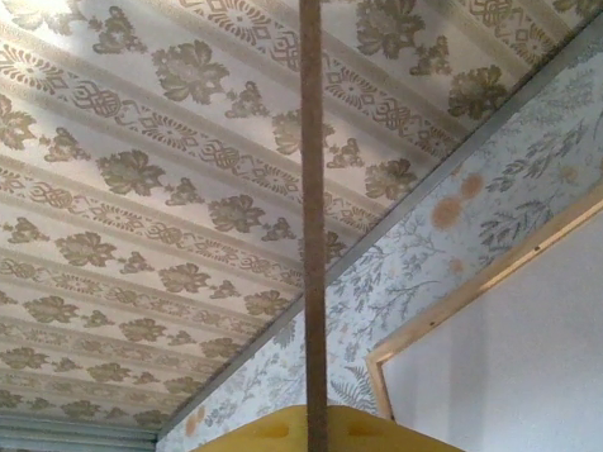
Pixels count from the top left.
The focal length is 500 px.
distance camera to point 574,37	509 mm
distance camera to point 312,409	61 mm
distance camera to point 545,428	386 mm
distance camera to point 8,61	445 mm
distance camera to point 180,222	614 mm
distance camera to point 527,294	438 mm
